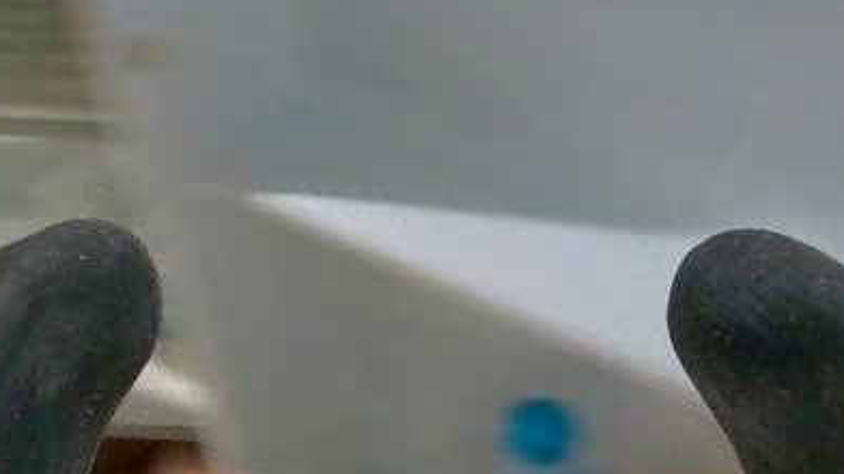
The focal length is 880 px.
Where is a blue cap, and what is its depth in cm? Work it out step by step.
Position in the image: (539, 427)
Edges: (504, 431), (575, 431)
Size in the image = 575 - 504 = 71 px
Real size ≈ 3.5 cm
Depth = focal length * real size / size in the image = 880 * 3.5 / 71 = 43.4 cm
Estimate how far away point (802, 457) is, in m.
0.08
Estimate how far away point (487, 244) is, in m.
0.34
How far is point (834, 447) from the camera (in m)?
0.07
